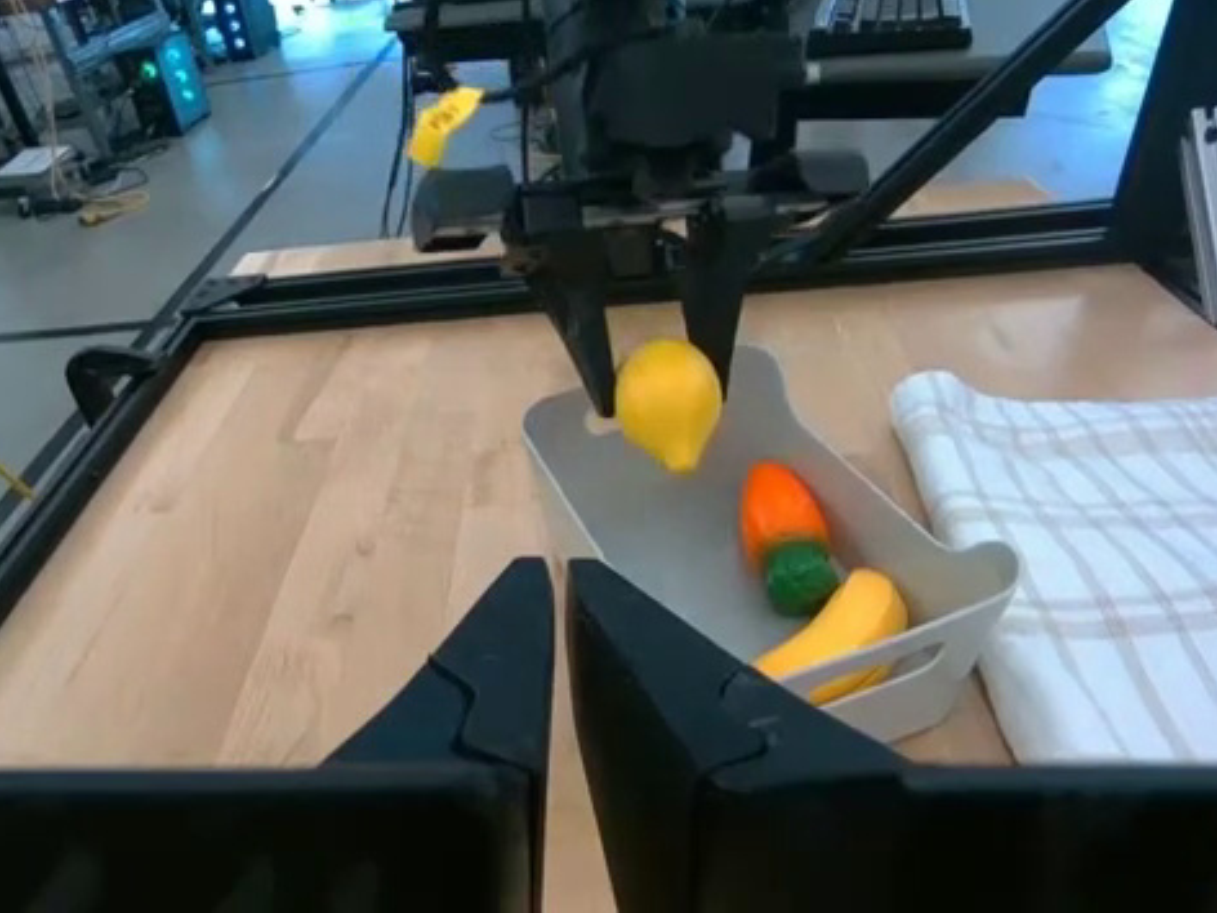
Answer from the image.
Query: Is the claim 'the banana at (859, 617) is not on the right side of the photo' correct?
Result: no
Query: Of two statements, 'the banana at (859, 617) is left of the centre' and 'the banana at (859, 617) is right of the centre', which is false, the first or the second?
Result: the first
